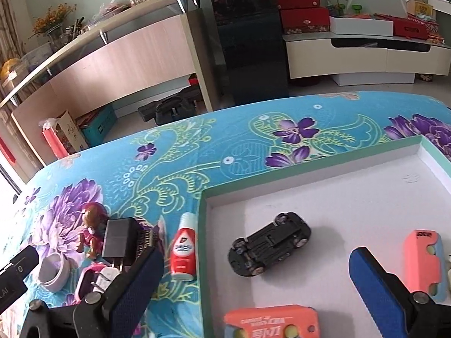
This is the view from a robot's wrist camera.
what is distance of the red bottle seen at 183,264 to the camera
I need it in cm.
20.1
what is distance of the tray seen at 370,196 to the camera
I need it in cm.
23.2
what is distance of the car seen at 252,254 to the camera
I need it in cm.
19.0
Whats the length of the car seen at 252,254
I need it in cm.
7.5
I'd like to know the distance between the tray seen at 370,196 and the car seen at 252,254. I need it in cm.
14.3
